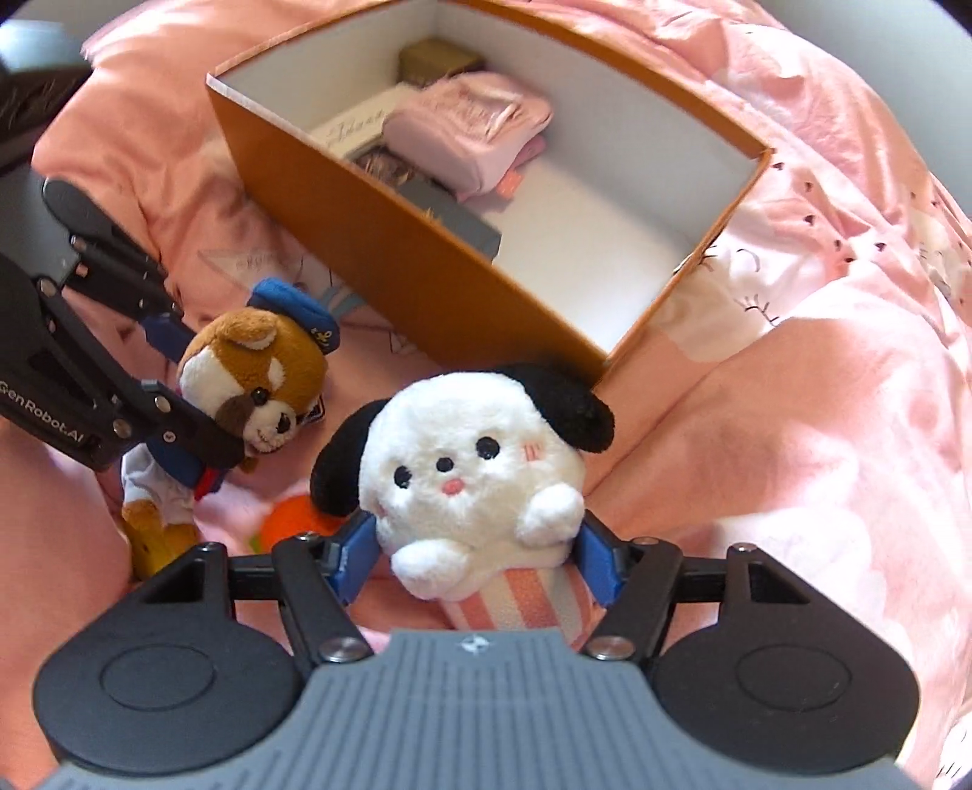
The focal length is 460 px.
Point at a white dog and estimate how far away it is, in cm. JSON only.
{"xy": [471, 468], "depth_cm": 11.6}
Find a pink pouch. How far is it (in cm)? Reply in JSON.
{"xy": [474, 130], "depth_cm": 25.9}
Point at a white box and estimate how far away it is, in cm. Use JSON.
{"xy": [356, 124], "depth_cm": 28.7}
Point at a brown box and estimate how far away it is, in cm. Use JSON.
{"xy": [440, 58], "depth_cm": 28.4}
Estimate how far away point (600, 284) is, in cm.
29.0
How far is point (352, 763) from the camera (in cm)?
3.5
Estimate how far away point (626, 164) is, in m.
0.298
